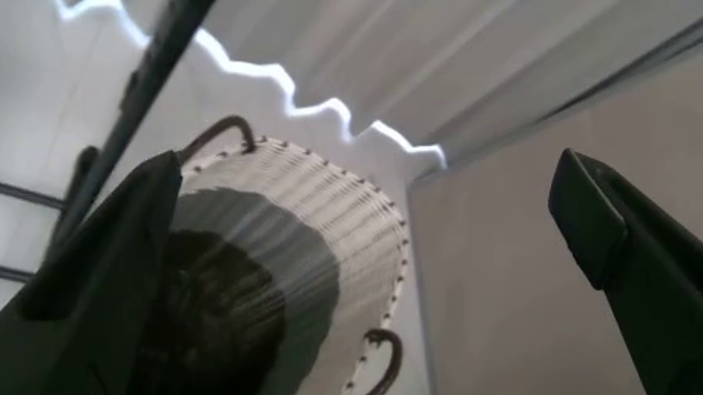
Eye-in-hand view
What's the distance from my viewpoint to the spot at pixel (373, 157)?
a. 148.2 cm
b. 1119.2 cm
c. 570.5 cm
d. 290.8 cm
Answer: a. 148.2 cm
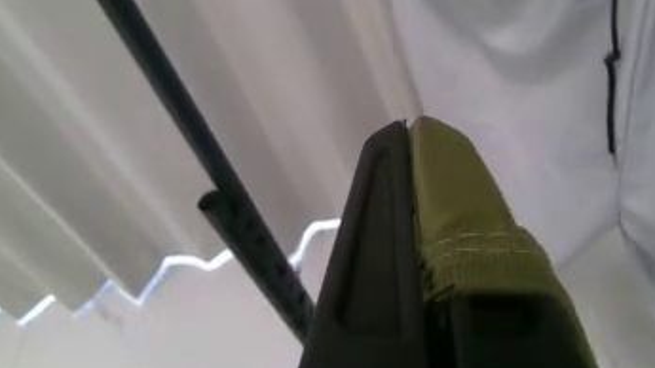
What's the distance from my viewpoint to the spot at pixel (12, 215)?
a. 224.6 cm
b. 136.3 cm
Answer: b. 136.3 cm
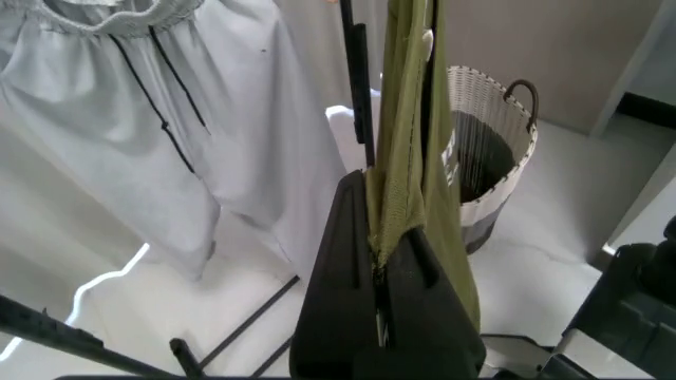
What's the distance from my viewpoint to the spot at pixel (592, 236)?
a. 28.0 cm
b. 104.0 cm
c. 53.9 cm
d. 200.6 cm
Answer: b. 104.0 cm
